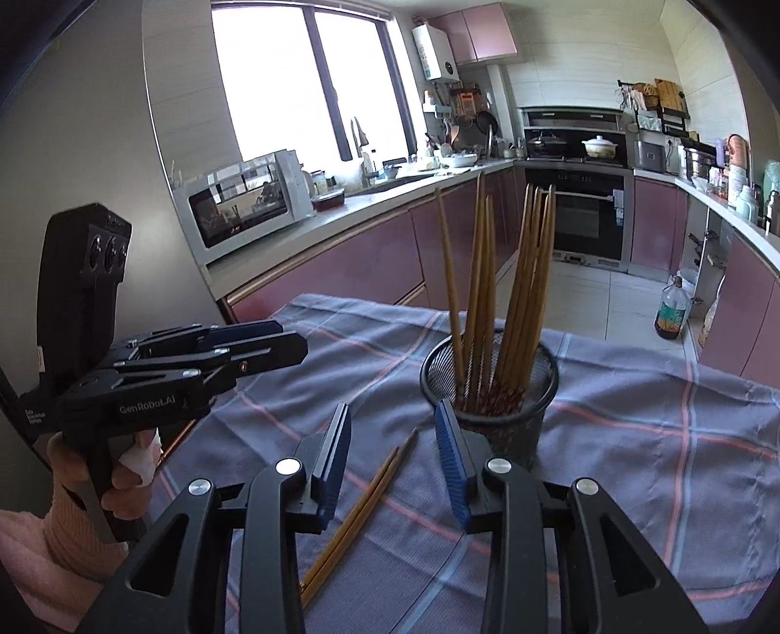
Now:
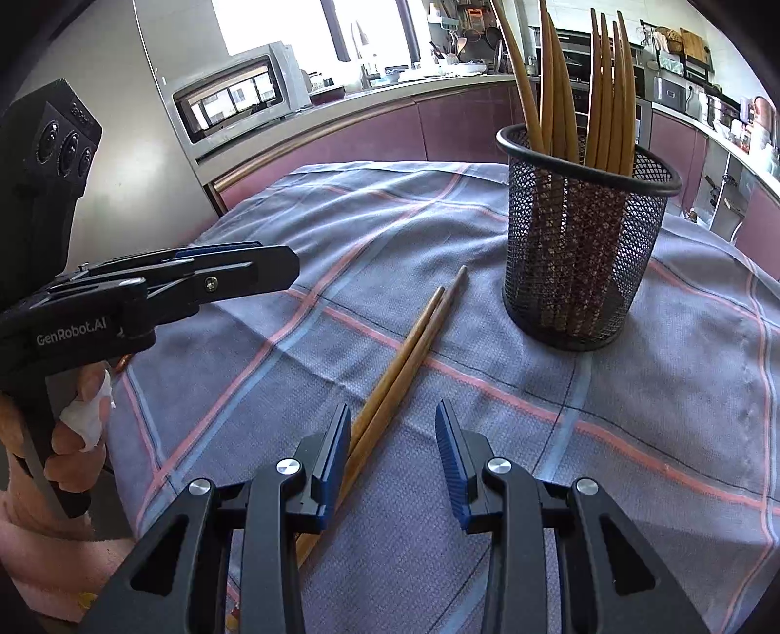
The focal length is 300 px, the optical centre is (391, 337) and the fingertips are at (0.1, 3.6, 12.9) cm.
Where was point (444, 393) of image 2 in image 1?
[390, 520]
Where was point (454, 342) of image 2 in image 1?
[401, 486]
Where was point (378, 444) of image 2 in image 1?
[349, 547]
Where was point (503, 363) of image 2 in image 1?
[430, 503]
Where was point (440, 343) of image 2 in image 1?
[392, 486]
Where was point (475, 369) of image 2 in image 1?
[411, 506]
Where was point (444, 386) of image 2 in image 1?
[391, 515]
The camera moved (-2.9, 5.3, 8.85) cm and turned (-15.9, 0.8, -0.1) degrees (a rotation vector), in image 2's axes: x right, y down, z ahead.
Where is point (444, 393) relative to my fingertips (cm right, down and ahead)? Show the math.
Match in image 1: (390, 520)
Lens distortion: noticeable, but triangulation still works here
Corrected for the turn = (390, 520) rotated by (15.9, -0.8, 0.1) degrees = (386, 420)
Shift in x = 386 - 444 = -58 px
Pixels from centre = 386 - 391 = -5 px
Depth = (focal length * move right - pixels from centre * move ahead) / shift = (300 * (-2.9) - (-5) * 8.85) / (-58) = (-870 - (-44.25)) / (-58) = -825.75 / (-58) = 14.2 cm
Right of the camera = (x - centre x) * depth / focal length = (444 - 391) * 14.2 / 300 = 2.5 cm
Down from the camera = (y - centre y) * depth / focal length = (393 - 337) * 14.2 / 300 = 2.7 cm
From the fingertips = (right, down, depth) - fingertips = (2.5, 2.7, 14.2) - (0.1, 3.6, 12.9) = (2.4, -0.9, 1.3) cm
Is that point where the fingertips would close? maybe
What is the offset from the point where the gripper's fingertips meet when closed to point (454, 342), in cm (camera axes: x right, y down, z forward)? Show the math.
Match in image 1: (401, 486)
Lens distortion: small
Corrected for the turn = (401, 486) rotated by (15.9, -0.8, 0.1) degrees = (396, 393)
Shift in x = 396 - 454 = -58 px
Pixels from centre = 396 - 391 = 5 px
Depth = (focal length * move right - pixels from centre * move ahead) / shift = (300 * (-2.9) - 5 * 8.85) / (-58) = (-870 - 44.25) / (-58) = -914.25 / (-58) = 15.8 cm
Right of the camera = (x - centre x) * depth / focal length = (454 - 391) * 15.8 / 300 = 3.3 cm
Down from the camera = (y - centre y) * depth / focal length = (342 - 337) * 15.8 / 300 = 0.3 cm
From the fingertips = (right, down, depth) - fingertips = (3.3, 0.3, 15.8) - (0.1, 3.6, 12.9) = (3.2, -3.3, 2.9) cm
Is that point where the fingertips would close? no
